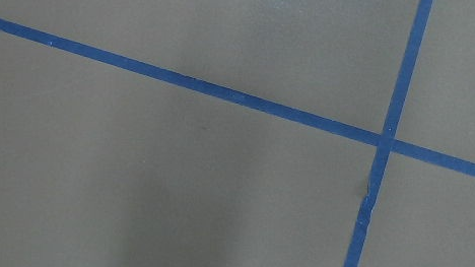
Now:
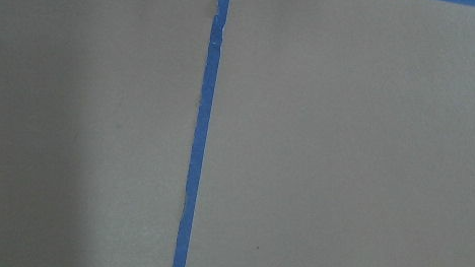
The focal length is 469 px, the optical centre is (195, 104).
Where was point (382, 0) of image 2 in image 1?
out of view
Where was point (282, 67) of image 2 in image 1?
[429, 258]
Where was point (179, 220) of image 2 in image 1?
out of view
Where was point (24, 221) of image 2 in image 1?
out of view
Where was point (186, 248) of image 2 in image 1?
out of view
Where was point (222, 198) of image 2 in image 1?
out of view
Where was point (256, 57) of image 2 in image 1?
[402, 243]
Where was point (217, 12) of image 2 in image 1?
[367, 193]
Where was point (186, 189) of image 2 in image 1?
out of view
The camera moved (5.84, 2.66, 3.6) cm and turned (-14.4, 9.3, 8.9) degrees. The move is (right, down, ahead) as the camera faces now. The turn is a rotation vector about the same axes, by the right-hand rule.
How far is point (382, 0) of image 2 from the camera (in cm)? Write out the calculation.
Match in image 1: out of view, so can't triangulate
Estimated depth ≈ 36.1 cm
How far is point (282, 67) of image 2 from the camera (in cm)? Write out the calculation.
Match in image 1: (429, 258)
Lens distortion: small
With the camera's turn undone = (429, 258) rotated by (14.4, -9.3, -8.9) degrees = (343, 101)
Disparity in x = 343 − 282 = 61 px
Pixels from centre = 343 − 195 = 148 px
Depth = (focal length × move right − pixels from centre × move ahead) / disparity = (469 × 5.84 − 148 × 3.6) / 61 = (2738.96 − 532.8) / 61 = 2206.16 / 61 = 36.2 cm
